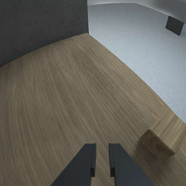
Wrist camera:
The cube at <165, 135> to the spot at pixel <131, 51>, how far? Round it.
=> It comes to 1.6 m.
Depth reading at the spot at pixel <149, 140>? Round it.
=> 0.1 m, roughly.
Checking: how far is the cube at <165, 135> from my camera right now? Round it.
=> Roughly 0.1 m from the viewpoint.
